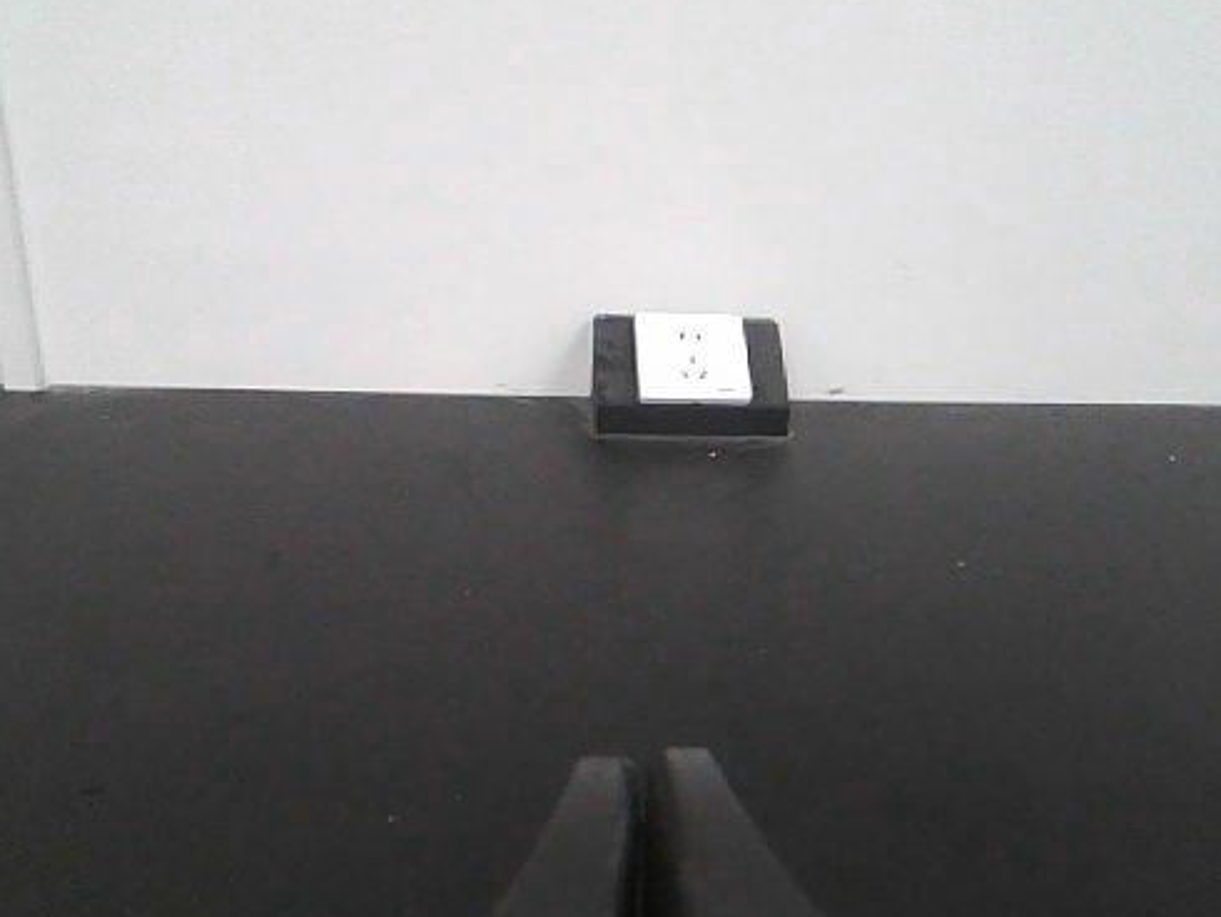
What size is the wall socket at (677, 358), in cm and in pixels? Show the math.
Actual size ≈ 8.4 cm
Edge pixels: (639, 358), (748, 358)
Size in the image = 748 - 639 = 109 px
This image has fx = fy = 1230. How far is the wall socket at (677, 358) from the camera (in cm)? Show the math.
Depth = focal length · actual size / size in the image = 1230 · 8.4 / 109 = 94.8 cm
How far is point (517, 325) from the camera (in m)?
0.964
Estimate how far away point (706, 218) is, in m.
0.939
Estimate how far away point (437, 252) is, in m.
0.935
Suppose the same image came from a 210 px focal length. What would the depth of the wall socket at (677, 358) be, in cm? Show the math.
Depth = focal length · actual size / size in the image = 210 · 8.4 / 109 = 16.2 cm
